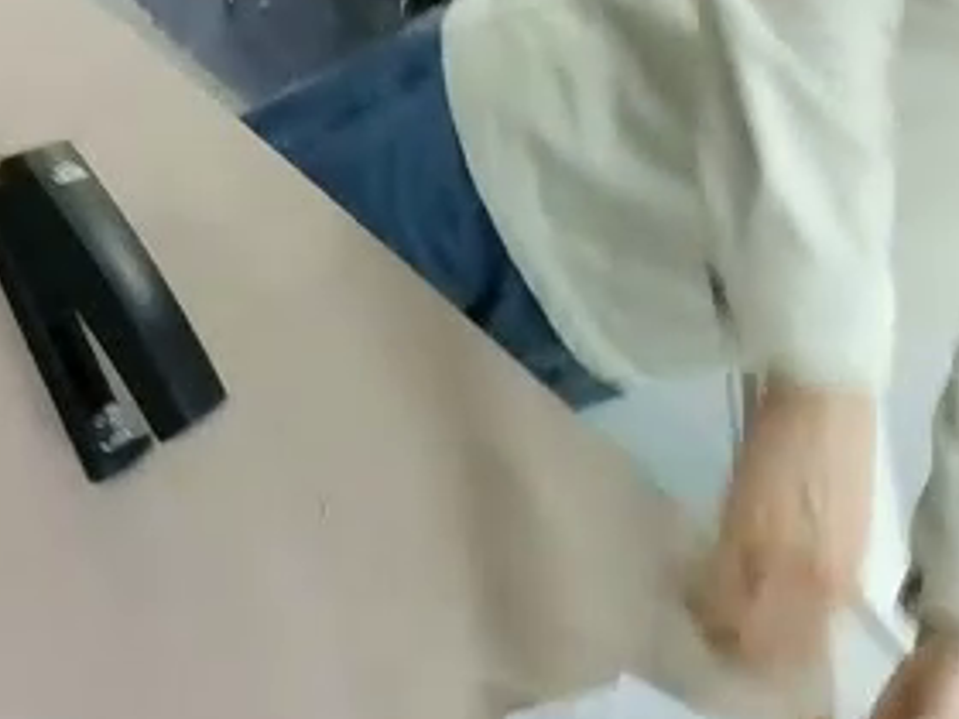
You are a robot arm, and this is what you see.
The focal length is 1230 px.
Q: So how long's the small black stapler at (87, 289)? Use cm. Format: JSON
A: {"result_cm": 11.1}
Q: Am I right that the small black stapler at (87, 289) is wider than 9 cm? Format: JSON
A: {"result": false}
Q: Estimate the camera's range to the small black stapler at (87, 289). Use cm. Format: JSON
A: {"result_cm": 41.3}
